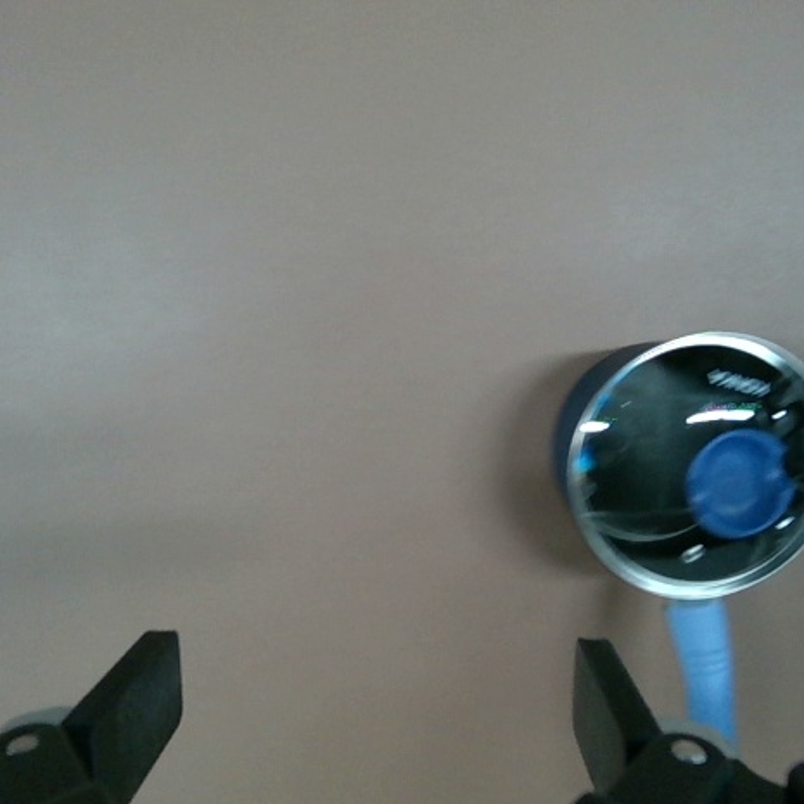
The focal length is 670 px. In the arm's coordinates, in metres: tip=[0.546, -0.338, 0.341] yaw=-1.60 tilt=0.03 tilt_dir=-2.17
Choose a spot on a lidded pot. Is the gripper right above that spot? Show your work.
Lidded pot: at (701, 464)
Going straight down, the gripper lands at: (395, 457)
Offset right in the picture ≈ 0.179 m
Offset up in the picture ≈ 0.010 m
Picture right, in the arm's axes = (cos(yaw), sin(yaw)) = (cos(-1.60), sin(-1.60)) = (-0.029, -1.000)
Picture up, in the arm's axes = (-sin(yaw), cos(yaw)) = (1.000, -0.029)
Move = offset right * picture right + offset up * picture up = 0.179 * (-0.029, -1.000) + 0.010 * (1.000, -0.029) = (0.005, -0.179) m
Target = tip + move = (0.546, -0.338) + (0.005, -0.179) = (0.551, -0.517) m
Distance to move = sqrt(0.005^2 + (-0.179)^2) = 0.179 m
Lined up (within 0.02 m)? 0.179 >= 0.02, so no
